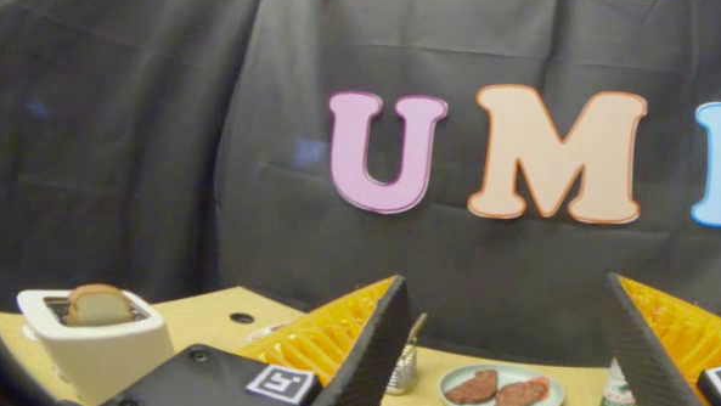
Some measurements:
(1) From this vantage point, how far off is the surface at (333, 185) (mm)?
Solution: Maybe 933 millimeters.
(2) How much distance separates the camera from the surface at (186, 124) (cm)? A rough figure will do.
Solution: I'd estimate 100 centimeters.
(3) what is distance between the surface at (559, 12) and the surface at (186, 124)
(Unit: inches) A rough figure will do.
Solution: roughly 39 inches
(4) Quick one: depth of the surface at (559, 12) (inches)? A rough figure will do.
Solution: About 26 inches.
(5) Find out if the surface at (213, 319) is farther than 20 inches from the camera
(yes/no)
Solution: Yes
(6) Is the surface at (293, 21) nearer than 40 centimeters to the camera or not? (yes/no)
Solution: No
